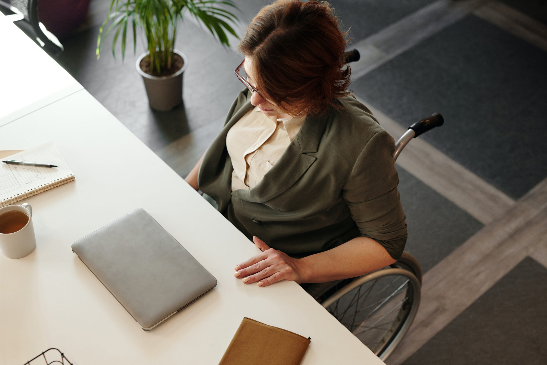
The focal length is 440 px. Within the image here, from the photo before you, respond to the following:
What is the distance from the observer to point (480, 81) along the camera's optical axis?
284 cm

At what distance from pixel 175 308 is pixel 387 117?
6.48 ft

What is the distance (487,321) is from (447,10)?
2.49 m

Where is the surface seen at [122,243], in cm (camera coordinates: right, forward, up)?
(-34, 101, -14)

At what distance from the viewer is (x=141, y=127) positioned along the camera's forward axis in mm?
2486

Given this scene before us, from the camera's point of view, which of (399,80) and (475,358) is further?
(399,80)

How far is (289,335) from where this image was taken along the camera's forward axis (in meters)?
0.89

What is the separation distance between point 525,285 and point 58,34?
118 inches

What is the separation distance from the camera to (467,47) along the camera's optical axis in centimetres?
306

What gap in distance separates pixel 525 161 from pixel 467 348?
1.18m

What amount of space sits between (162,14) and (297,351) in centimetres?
167

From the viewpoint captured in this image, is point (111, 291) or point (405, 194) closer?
point (111, 291)

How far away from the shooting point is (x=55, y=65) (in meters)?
1.45

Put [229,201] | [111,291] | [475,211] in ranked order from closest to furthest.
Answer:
[111,291] < [229,201] < [475,211]

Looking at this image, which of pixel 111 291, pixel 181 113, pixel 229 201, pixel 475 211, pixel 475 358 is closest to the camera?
pixel 111 291

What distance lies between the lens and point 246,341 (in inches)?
34.9

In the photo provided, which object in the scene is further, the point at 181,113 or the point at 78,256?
the point at 181,113

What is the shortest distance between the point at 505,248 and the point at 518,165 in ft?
1.87

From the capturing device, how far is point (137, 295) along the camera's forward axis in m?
0.93

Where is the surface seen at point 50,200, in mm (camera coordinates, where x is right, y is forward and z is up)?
(-559, 1108, -44)

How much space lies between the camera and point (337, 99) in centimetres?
110

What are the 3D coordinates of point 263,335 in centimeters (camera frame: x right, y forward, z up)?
(-2, 89, -31)

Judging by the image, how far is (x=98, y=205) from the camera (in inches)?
43.5
